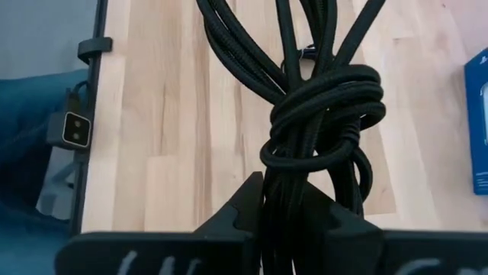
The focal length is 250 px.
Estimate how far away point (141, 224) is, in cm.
33.2
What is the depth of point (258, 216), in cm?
6.6
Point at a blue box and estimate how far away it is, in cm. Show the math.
Pixel: (476, 66)
Edge pixels: (476, 56), (476, 193)
Span in the image = 193 - 56 = 137 px
Physical span ≈ 17.9 cm
Depth = focal length * physical span / span in the image = 250 * 17.9 / 137 = 32.7 cm
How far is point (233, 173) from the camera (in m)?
0.338
